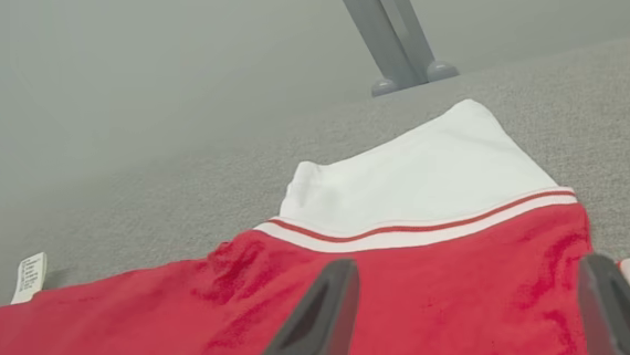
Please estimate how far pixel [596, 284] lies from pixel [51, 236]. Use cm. 47.9 centimetres
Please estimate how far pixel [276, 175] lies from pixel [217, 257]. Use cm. 9.1 centimetres
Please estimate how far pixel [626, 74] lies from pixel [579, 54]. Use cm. 5.4 centimetres
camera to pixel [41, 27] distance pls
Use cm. 88.8 centimetres
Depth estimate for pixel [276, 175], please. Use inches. 15.1 inches
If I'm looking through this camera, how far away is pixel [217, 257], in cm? 30.7 centimetres
